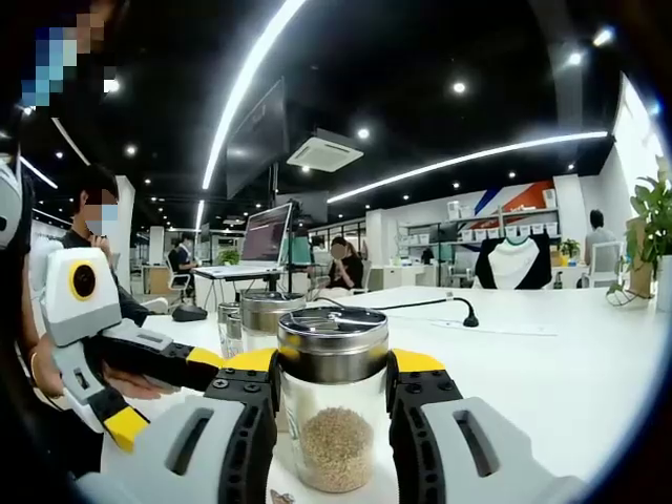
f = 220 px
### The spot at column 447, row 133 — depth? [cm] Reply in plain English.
Around 289 cm.

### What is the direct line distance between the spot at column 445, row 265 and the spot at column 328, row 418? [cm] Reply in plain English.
It's about 472 cm.

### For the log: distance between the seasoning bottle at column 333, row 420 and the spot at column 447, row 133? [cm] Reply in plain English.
Around 392 cm.

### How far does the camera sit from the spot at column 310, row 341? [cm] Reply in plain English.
It's 8 cm away.

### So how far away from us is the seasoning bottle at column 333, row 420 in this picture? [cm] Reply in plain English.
The seasoning bottle at column 333, row 420 sits about 8 cm away.

